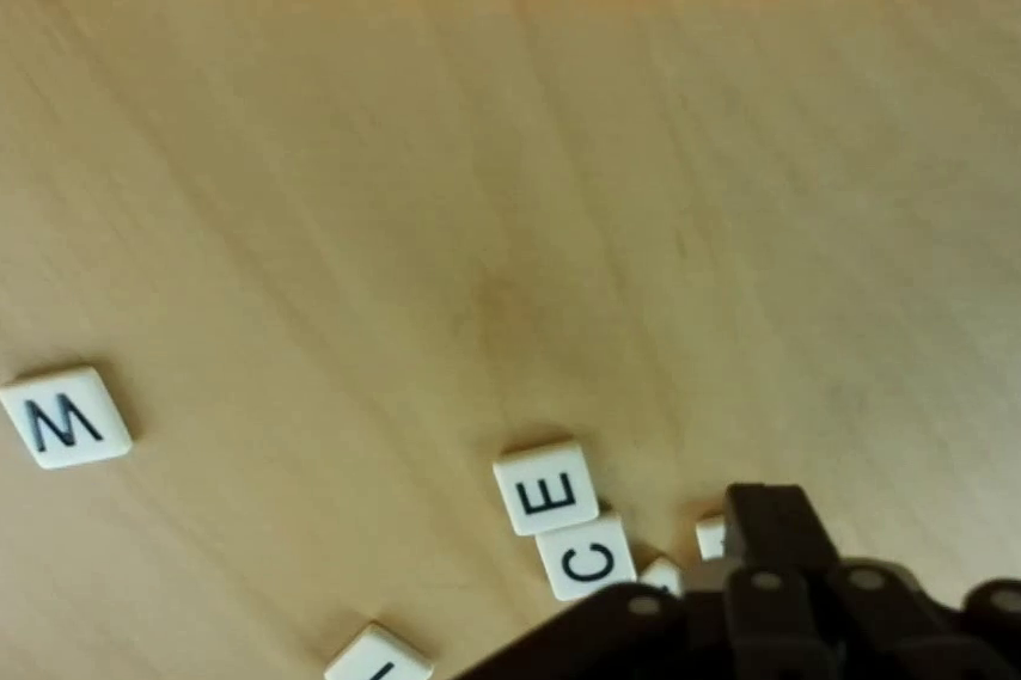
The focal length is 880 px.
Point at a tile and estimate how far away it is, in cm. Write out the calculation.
Pixel: (57, 404)
Edges: (22, 441), (110, 396)
Span in pixels = sqrt((110 - 22)^2 + (441 - 396)^2) = 99 px
Physical span: about 2.0 cm
Distance from the camera = focal length * physical span / span in pixels = 880 * 2.0 / 99 = 17.8 cm
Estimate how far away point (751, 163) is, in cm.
15.8
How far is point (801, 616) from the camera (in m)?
0.12
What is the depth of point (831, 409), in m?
0.18
